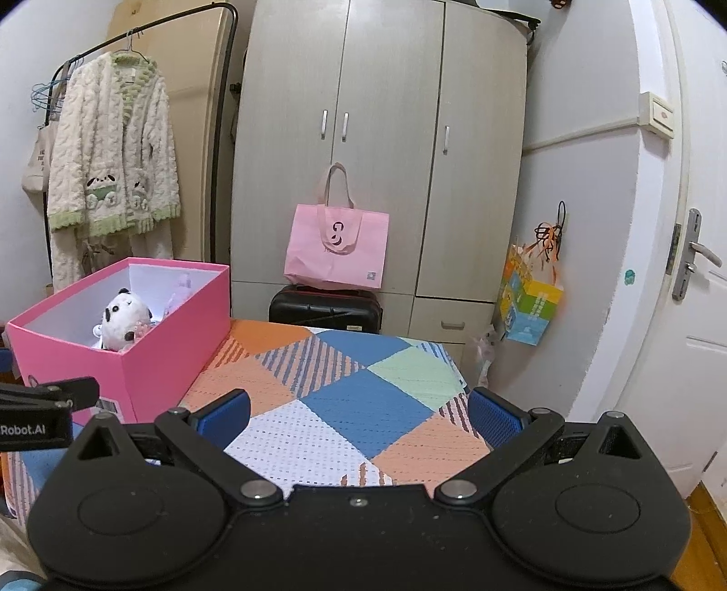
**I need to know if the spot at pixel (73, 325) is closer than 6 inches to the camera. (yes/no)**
no

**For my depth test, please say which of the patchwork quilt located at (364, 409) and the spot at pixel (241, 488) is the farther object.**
It would be the patchwork quilt located at (364, 409).

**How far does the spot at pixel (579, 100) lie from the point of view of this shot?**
I'd estimate 27.0 inches.

